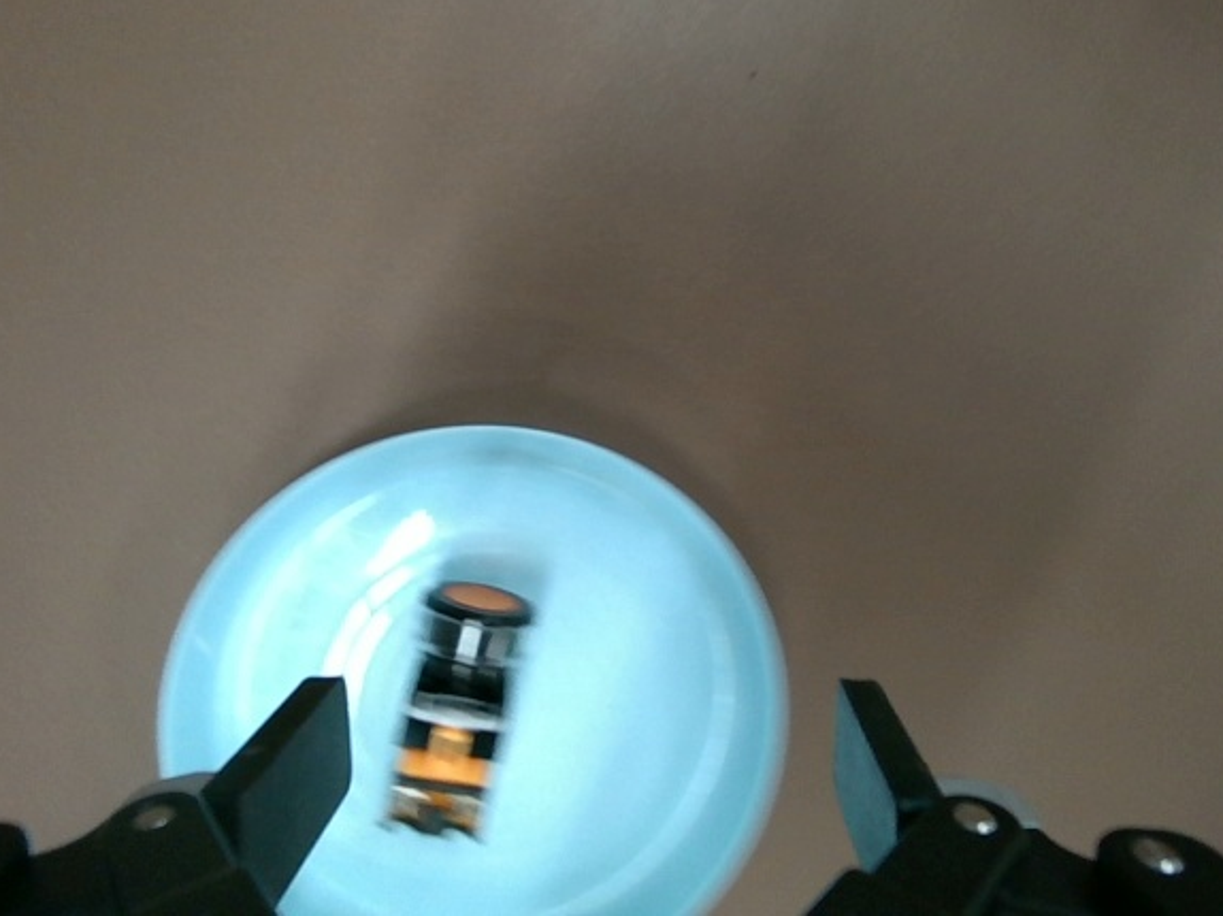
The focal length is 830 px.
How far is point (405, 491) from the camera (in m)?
0.252
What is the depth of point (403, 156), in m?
0.252
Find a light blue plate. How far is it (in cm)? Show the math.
Position in the image: (646, 733)
Opposite edges: (167, 671), (783, 671)
Apparent size = 783 - 167 = 616 px
Actual size ≈ 18.5 cm
Depth = focal length × actual size / apparent size = 830 × 18.5 / 616 = 24.9 cm
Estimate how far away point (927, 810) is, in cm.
11.0
